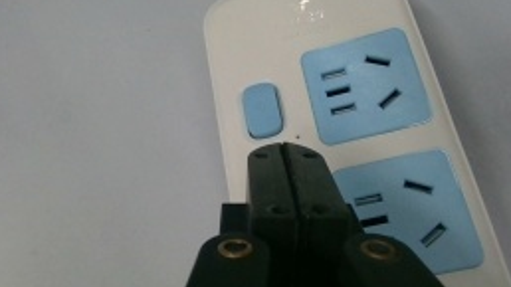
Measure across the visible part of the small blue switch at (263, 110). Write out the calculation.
Real span ≈ 1.2 cm
Edges: (244, 114), (279, 107)
Span in pixels = sqrt((279 - 244)^2 + (114 - 107)^2) = 36 px
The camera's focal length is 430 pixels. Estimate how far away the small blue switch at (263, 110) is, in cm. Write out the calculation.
Distance from the camera = focal length * real span / span in pixels = 430 * 1.2 / 36 = 14.3 cm
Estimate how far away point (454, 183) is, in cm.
12.0
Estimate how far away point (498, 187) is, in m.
0.144
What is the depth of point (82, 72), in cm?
20.3
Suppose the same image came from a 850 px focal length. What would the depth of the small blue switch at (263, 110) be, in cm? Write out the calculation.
Distance from the camera = focal length * real span / span in pixels = 850 * 1.2 / 36 = 28.3 cm
